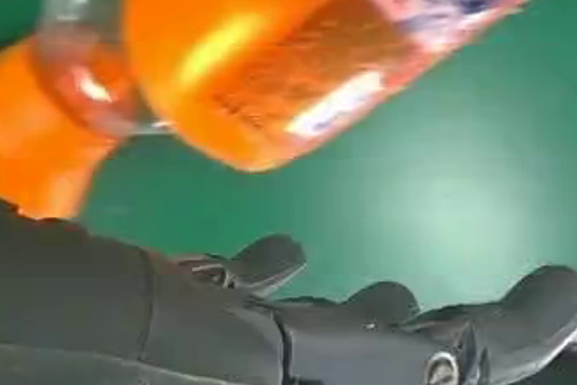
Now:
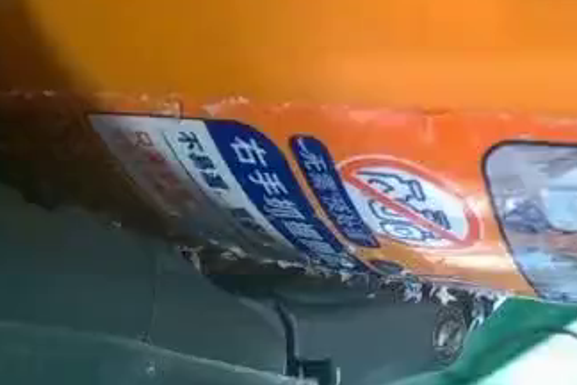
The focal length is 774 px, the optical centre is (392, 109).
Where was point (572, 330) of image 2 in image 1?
out of view
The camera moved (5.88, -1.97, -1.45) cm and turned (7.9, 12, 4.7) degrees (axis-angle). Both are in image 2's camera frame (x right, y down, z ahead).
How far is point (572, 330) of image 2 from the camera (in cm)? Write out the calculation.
Same point in image 1: out of view, so can't triangulate
Estimated depth: about 74.3 cm
